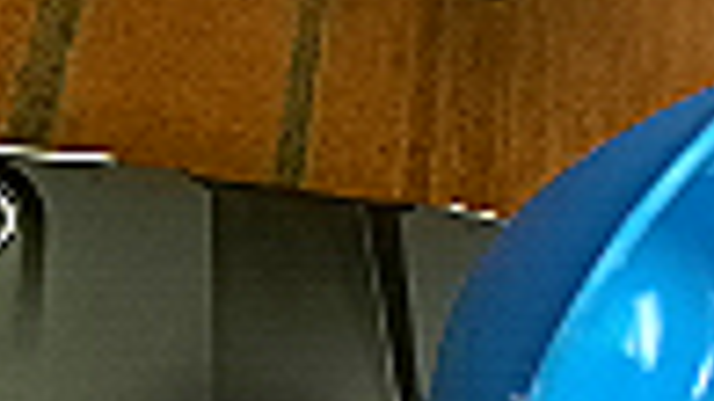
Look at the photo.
Any idea how far pixel column 484, row 324 is from pixel column 520, row 98, in cm? The direct distance between pixel column 484, row 324 and pixel column 520, row 98 works out to 108.5 cm.
Any idea how far pixel column 499, row 25 is from pixel column 615, row 98, in cm? The 3D distance between pixel column 499, row 25 and pixel column 615, row 98 comes to 30.8 cm.
Camera-wise, pixel column 601, row 382 or pixel column 499, row 25, which is closer? Between pixel column 601, row 382 and pixel column 499, row 25, the one more in the foreground is pixel column 601, row 382.
